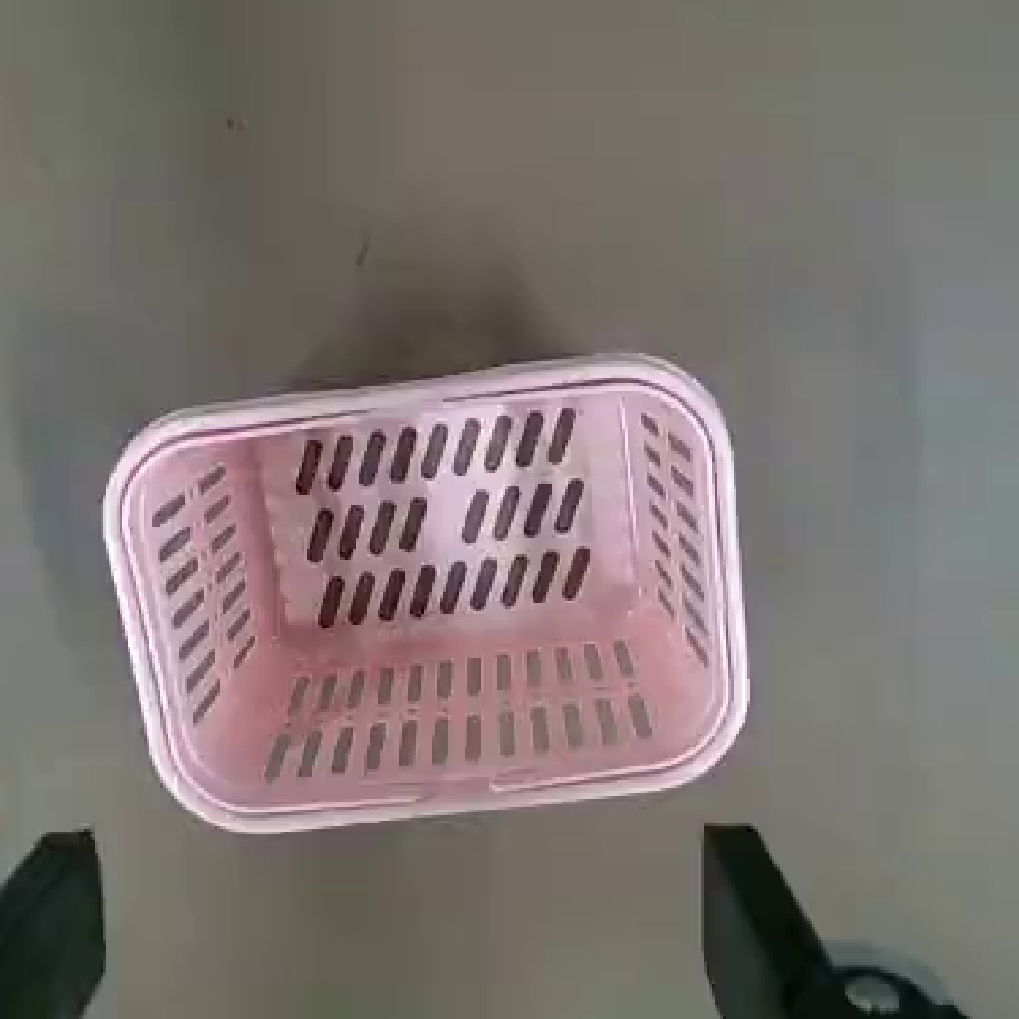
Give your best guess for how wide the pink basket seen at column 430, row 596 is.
27.4 centimetres.
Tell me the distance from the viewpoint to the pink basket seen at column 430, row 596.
62.5 centimetres.
